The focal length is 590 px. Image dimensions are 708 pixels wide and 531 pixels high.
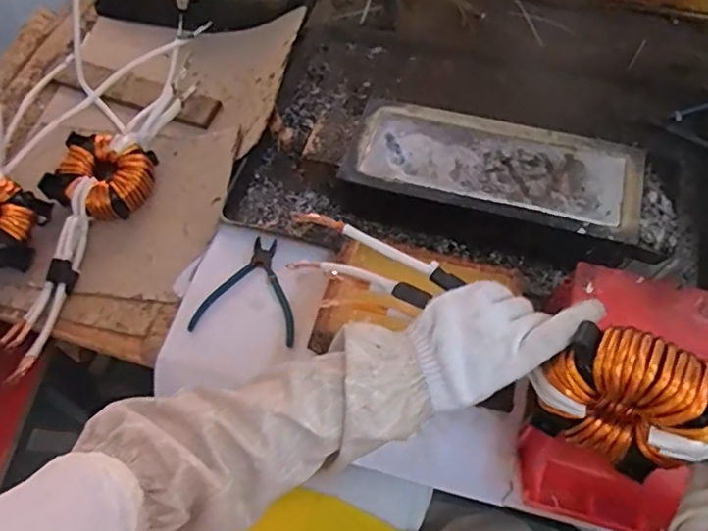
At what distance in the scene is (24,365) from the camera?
69.9 centimetres

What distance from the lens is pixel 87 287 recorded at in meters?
0.758

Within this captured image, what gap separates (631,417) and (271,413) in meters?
0.263

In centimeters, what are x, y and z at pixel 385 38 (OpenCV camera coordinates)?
(5.1, -36.5, 95.5)

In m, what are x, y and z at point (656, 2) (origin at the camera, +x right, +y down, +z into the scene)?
(0.506, -0.440, 0.992)

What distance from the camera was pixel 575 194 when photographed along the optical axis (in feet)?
2.211

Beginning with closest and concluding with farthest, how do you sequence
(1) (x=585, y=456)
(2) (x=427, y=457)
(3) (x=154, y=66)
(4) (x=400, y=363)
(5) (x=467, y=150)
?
(4) (x=400, y=363) < (1) (x=585, y=456) < (2) (x=427, y=457) < (5) (x=467, y=150) < (3) (x=154, y=66)

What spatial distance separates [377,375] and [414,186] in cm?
33.1

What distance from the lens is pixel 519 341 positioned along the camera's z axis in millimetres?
425

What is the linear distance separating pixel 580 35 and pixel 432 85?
0.255 meters

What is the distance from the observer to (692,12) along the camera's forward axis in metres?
0.968

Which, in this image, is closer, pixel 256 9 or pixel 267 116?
pixel 267 116

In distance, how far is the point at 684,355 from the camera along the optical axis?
0.403 meters

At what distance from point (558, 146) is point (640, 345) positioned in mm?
373

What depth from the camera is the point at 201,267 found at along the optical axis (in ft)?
2.429

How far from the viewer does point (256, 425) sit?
0.398 metres

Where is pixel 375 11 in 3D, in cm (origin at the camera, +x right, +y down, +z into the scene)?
(3.6, -42.9, 100.1)

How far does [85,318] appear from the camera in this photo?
73.7 cm

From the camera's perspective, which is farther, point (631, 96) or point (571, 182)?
point (631, 96)

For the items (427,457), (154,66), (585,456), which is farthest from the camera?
(154,66)

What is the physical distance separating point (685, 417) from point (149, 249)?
2.100 ft

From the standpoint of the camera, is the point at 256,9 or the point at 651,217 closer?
the point at 651,217

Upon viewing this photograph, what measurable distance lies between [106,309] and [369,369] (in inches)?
18.09
